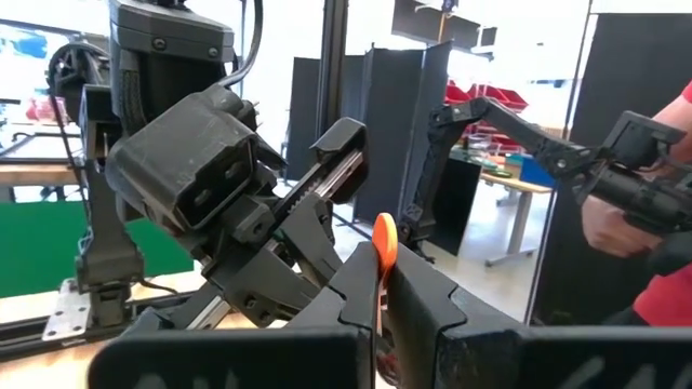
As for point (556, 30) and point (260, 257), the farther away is point (556, 30).
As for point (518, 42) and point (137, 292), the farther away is point (518, 42).
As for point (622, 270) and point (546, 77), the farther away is point (546, 77).
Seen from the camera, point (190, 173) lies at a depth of 0.14 m.
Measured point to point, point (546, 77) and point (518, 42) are 0.59 m apart.
